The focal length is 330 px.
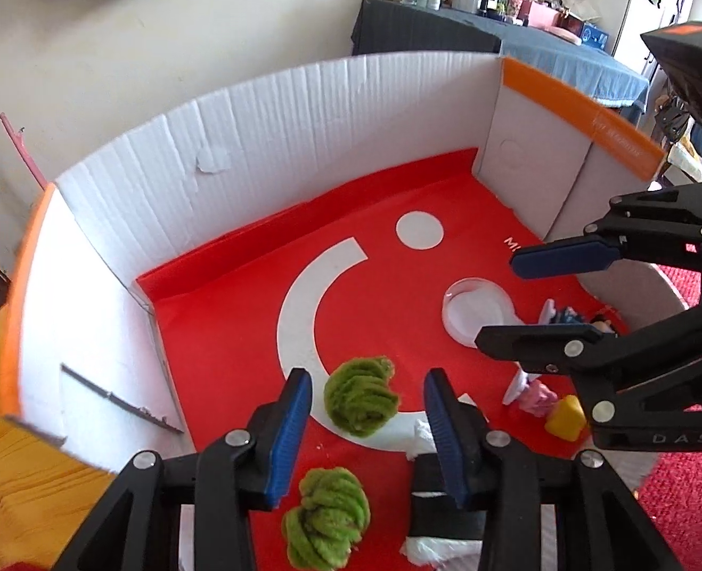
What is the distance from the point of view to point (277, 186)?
179 mm

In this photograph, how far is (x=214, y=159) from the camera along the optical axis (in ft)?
0.483

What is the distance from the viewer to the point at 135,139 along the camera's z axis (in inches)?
4.52

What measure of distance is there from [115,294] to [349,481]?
0.148m

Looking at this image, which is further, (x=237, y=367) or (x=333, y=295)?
(x=333, y=295)

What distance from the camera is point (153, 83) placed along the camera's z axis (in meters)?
0.809

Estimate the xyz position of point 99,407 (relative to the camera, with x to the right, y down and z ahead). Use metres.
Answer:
(-0.091, 0.042, 0.086)

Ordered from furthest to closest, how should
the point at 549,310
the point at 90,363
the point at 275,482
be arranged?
the point at 549,310
the point at 90,363
the point at 275,482

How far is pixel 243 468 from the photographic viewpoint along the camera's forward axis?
7.0 centimetres

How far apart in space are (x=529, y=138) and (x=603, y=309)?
0.128 metres

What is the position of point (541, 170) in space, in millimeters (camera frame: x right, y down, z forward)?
(132, -82, 191)

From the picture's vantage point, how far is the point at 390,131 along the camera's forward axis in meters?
0.188

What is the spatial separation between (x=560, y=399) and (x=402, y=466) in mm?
85

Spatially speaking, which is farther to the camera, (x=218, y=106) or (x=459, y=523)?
(x=218, y=106)

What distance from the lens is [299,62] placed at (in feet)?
3.328

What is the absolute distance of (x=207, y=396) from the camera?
0.506ft

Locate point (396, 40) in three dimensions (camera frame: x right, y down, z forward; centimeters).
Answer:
(13.3, -78.4, 82.2)

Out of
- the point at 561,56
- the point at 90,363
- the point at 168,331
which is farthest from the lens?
the point at 561,56

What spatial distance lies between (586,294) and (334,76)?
0.684ft

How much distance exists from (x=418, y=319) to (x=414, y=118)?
0.413 ft

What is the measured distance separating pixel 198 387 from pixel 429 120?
21.4cm

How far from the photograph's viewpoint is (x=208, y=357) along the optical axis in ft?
0.548

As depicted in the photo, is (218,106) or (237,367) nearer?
(218,106)
